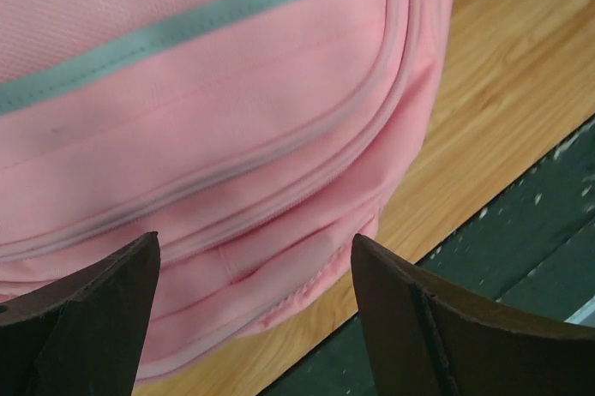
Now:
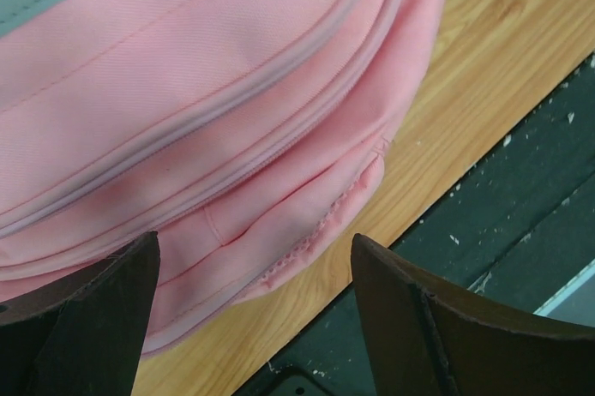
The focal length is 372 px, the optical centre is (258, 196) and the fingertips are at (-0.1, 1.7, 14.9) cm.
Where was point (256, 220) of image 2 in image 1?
[264, 264]
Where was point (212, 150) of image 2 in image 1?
[230, 200]
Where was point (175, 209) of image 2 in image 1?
[192, 246]
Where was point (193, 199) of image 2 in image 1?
[209, 239]
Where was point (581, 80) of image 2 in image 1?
[547, 167]
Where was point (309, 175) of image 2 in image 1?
[314, 228]
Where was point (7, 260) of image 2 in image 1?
[30, 277]
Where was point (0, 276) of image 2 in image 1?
[20, 291]
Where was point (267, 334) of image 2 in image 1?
[252, 373]
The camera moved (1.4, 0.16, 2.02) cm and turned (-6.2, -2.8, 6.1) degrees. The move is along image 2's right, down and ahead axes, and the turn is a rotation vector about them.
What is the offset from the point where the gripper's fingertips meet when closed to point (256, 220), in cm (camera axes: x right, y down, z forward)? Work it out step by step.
Match in image 1: (264, 264)
Lens distortion: small
Corrected for the turn = (264, 264) rotated by (6.2, 2.8, -6.1) degrees = (287, 221)
Disparity in x = 287 − 256 = 31 px
Pixels from centre = 287 − 258 = 29 px
Depth = (focal length × move right − pixels from centre × move ahead) / disparity = (372 × 1.4 − 29 × 2.02) / 31 = (520.8 − 58.58) / 31 = 462.22 / 31 = 14.9 cm
Right of the camera = (x − centre x) × depth / focal length = (256 − 258) × 14.9 / 372 = -0.1 cm
Down from the camera = (y − centre y) × depth / focal length = (220 − 196) × 14.9 / 372 = 1.0 cm
From the fingertips = (right, down, depth) − fingertips = (-0.1, 1.0, 14.9) − (-0.1, 1.7, 14.9) = (0.0, -0.7, 0.0) cm
Would closing now pinch that exact spot? maybe
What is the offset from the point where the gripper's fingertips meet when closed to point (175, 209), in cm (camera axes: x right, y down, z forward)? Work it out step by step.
Match in image 1: (192, 246)
Lens distortion: small
Corrected for the turn = (192, 246) rotated by (6.2, 2.8, -6.1) degrees = (215, 211)
Disparity in x = 215 − 175 = 40 px
Pixels from centre = 215 − 258 = -43 px
Depth = (focal length × move right − pixels from centre × move ahead) / disparity = (372 × 1.4 − (-43) × 2.02) / 40 = (520.8 − (-86.86)) / 40 = 607.66 / 40 = 15.2 cm
Right of the camera = (x − centre x) × depth / focal length = (175 − 258) × 15.2 / 372 = -3.4 cm
Down from the camera = (y − centre y) × depth / focal length = (209 − 196) × 15.2 / 372 = 0.5 cm
From the fingertips = (right, down, depth) − fingertips = (-3.4, 0.5, 15.2) − (-0.1, 1.7, 14.9) = (-3.3, -1.2, 0.3) cm
Would closing now pinch that exact spot? maybe
